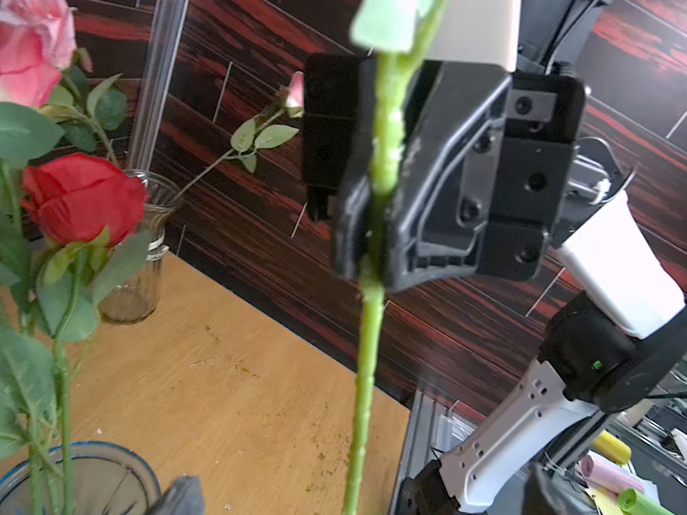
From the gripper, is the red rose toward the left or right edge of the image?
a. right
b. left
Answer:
b
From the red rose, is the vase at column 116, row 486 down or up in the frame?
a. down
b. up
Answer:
a
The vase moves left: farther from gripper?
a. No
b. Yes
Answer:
b
